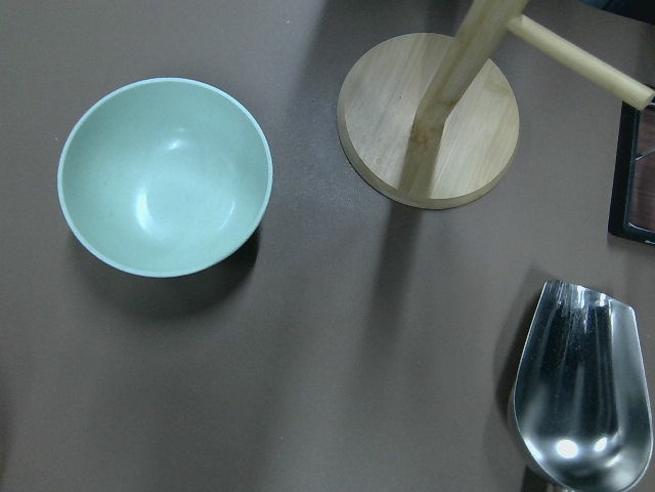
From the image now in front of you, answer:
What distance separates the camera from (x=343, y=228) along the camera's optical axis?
1.193ft

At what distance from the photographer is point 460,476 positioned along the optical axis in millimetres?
333

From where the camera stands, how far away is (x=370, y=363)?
1.128 feet

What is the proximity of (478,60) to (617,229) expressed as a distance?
193mm

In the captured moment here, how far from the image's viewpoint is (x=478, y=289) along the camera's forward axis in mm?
362

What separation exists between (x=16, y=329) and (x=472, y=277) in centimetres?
33.1

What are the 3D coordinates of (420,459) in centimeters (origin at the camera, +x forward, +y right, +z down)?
(33.3, 6.4, 15.1)

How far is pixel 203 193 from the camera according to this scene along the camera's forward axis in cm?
35.1

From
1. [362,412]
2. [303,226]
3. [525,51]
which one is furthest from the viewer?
[525,51]

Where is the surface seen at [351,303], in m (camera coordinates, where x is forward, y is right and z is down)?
(0.352, 0.017, 0.044)

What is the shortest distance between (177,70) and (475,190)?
25.5 cm

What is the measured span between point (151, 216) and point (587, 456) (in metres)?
0.344

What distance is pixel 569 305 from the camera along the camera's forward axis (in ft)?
1.152

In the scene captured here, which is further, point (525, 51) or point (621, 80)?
point (525, 51)

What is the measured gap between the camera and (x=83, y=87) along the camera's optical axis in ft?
1.215

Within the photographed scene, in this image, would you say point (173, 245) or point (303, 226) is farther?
point (303, 226)

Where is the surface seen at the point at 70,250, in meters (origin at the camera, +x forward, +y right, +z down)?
(0.343, -0.188, 0.004)

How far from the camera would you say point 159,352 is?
33.3cm

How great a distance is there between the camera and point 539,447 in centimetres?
31.7

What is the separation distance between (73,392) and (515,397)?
302mm

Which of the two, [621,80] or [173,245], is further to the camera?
[173,245]

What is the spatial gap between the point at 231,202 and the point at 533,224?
23.7 cm

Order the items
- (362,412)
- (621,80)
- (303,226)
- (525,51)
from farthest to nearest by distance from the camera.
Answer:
(525,51) > (303,226) > (362,412) > (621,80)
